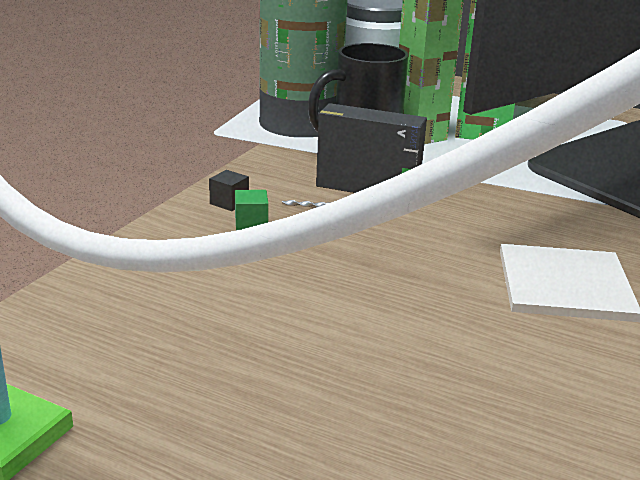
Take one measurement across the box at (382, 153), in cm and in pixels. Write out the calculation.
Actual size ≈ 9.3 cm
Edges: (318, 144), (422, 159)
Apparent size = √((422 − 318)² + (159 − 144)²) = 105 px
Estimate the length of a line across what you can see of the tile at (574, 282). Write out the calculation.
Actual size ≈ 9.1 cm
Edges: (505, 278), (630, 287)
Apparent size = √((630 − 505)² + (287 − 278)²) = 125 px
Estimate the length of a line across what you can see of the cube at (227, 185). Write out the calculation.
Actual size ≈ 3.2 cm
Edges: (221, 207), (232, 172)
Apparent size = √((232 − 221)² + (207 − 172)²) = 37 px
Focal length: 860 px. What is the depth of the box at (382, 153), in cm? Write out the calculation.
Depth = focal length × actual size ÷ apparent size = 860 × 9.3 ÷ 105 = 76.2 cm
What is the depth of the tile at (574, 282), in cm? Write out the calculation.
Depth = focal length × actual size ÷ apparent size = 860 × 9.1 ÷ 125 = 62.6 cm
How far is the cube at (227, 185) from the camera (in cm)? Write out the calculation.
Depth = focal length × actual size ÷ apparent size = 860 × 3.2 ÷ 37 = 74.4 cm
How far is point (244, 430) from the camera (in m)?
0.486
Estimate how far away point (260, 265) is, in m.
0.652
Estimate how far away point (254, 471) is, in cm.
45.8
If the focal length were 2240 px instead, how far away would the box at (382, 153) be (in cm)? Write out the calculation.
Depth = focal length × actual size ÷ apparent size = 2240 × 9.3 ÷ 105 = 198.4 cm
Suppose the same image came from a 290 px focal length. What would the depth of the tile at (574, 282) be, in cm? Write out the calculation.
Depth = focal length × actual size ÷ apparent size = 290 × 9.1 ÷ 125 = 21.1 cm
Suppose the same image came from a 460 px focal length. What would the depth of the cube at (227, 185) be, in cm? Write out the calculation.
Depth = focal length × actual size ÷ apparent size = 460 × 3.2 ÷ 37 = 39.8 cm
